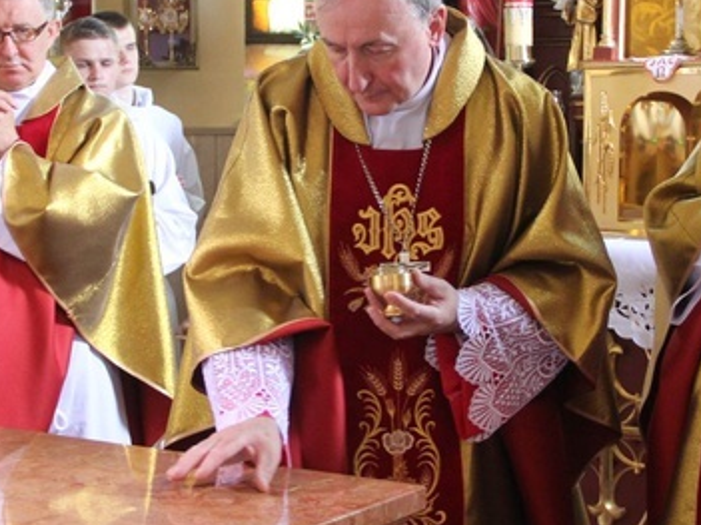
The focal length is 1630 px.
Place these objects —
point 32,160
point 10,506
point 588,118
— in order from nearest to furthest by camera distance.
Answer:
point 10,506
point 32,160
point 588,118

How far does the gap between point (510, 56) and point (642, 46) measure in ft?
2.82

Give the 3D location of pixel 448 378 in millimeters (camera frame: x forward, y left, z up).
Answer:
(3057, -183, -217)

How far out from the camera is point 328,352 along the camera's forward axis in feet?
10.3

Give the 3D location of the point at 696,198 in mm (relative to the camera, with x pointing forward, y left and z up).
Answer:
(3258, -690, 128)

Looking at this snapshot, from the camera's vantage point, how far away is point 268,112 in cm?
329

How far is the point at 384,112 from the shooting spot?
3179 mm

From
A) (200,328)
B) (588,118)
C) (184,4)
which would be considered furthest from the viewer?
(184,4)

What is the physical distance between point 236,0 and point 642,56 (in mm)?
2867

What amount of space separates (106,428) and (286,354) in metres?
1.30

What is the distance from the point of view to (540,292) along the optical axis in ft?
10.1

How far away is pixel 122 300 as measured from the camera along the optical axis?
4275 millimetres

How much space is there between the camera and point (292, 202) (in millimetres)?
3203

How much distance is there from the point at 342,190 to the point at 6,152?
1249 mm

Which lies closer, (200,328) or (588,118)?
(200,328)

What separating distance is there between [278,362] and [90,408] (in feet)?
4.23

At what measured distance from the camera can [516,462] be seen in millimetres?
3180

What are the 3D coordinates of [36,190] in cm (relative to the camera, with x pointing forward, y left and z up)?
(410, 79, 18)

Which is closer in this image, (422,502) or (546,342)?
(422,502)

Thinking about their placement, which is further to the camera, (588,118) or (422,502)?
(588,118)

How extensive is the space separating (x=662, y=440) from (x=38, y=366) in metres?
1.72

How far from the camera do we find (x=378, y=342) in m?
3.23

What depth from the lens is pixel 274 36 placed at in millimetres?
9225
